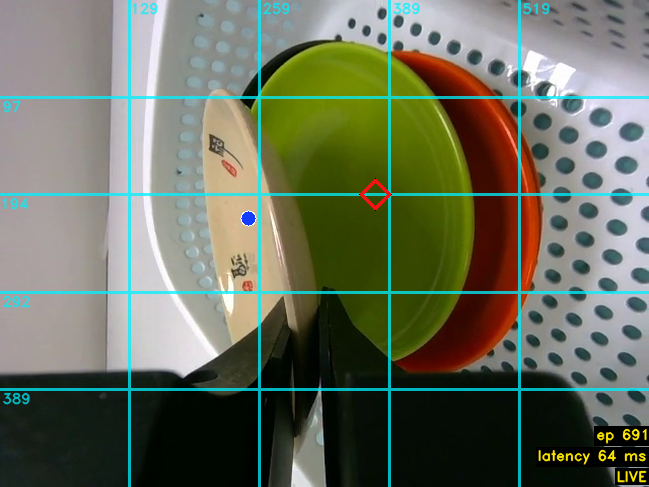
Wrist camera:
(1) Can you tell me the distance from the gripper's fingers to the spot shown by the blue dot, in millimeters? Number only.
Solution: 55
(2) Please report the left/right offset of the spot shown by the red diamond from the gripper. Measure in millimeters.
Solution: right 27
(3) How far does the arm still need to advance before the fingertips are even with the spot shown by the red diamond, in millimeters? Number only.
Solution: 50
